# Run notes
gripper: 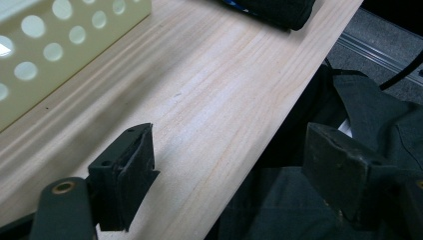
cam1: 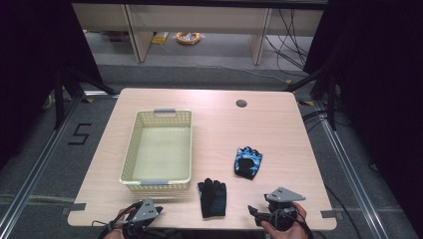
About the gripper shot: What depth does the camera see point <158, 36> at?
0.148 m
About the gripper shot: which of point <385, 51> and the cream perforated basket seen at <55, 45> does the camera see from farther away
point <385, 51>
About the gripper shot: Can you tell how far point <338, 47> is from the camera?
1.144 m
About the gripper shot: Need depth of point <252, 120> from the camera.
0.127 m
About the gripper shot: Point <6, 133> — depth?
0.109 m
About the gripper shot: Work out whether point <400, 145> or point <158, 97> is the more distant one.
point <400, 145>
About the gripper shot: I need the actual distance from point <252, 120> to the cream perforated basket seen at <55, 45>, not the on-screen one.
0.110 m
